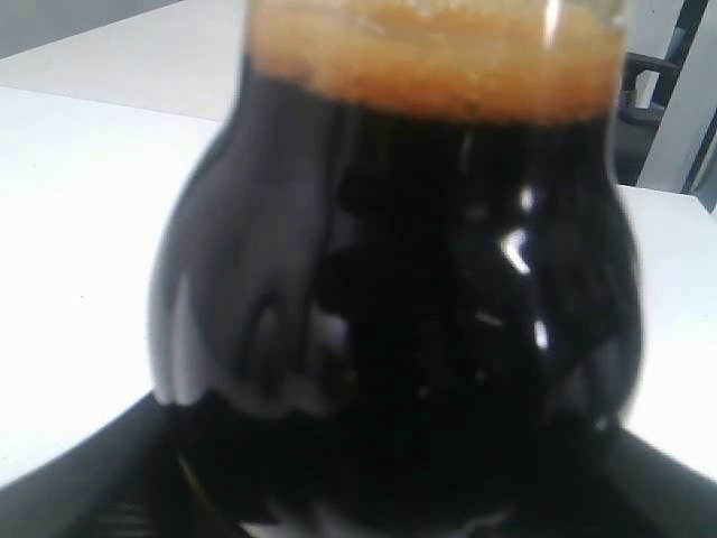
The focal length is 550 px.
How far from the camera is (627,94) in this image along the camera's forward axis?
67.55 inches

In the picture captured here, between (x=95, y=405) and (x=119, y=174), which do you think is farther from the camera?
(x=119, y=174)

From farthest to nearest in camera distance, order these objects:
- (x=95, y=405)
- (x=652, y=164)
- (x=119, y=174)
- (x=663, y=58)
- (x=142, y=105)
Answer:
(x=663, y=58)
(x=652, y=164)
(x=142, y=105)
(x=119, y=174)
(x=95, y=405)

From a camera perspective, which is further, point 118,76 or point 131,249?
point 118,76

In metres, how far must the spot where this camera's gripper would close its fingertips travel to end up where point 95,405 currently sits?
0.172

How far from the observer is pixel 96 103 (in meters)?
0.532

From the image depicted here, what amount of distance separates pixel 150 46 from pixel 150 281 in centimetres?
55.2

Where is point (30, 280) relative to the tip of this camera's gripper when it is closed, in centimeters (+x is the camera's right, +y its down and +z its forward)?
(-18.2, -1.2, 18.9)

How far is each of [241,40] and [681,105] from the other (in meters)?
0.815

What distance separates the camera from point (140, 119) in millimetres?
510

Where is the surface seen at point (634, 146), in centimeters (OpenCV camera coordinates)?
(63.1, -22.2, 126.3)

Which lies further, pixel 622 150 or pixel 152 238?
pixel 622 150

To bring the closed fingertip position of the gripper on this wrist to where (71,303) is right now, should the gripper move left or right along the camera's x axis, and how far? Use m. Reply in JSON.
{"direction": "left", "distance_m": 0.154}

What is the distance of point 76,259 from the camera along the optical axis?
1.079 feet

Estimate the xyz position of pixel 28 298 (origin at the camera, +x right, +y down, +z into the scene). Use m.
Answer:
(-0.175, 0.029, 0.296)

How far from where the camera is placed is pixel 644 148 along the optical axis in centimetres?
123.1

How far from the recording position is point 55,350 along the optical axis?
267 millimetres

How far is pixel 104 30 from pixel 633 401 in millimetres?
828

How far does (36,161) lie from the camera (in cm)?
42.3

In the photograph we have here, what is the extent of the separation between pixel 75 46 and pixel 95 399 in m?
0.627

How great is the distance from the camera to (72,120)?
495 mm

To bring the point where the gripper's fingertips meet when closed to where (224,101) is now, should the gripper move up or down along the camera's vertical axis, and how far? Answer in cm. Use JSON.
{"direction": "up", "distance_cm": 18.3}

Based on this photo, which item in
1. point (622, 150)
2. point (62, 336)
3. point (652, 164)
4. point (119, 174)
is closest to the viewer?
point (62, 336)

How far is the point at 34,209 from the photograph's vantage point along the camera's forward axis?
37.0 cm

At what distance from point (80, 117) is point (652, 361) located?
48.8cm

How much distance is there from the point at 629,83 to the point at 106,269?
5.817 ft

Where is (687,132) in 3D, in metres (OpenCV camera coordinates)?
(0.604, -0.203, 1.018)
